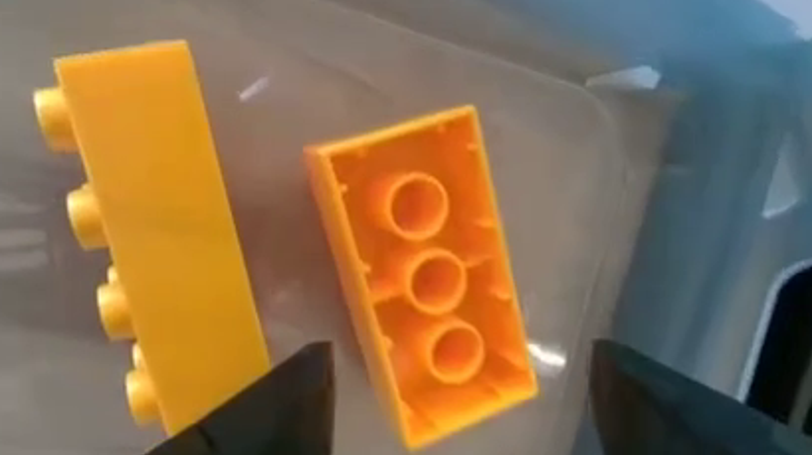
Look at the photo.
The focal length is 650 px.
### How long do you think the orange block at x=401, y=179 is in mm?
63 mm.

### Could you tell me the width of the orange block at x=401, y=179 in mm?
34 mm.

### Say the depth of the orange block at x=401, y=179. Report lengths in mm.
121 mm.

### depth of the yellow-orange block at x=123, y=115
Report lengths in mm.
96 mm.

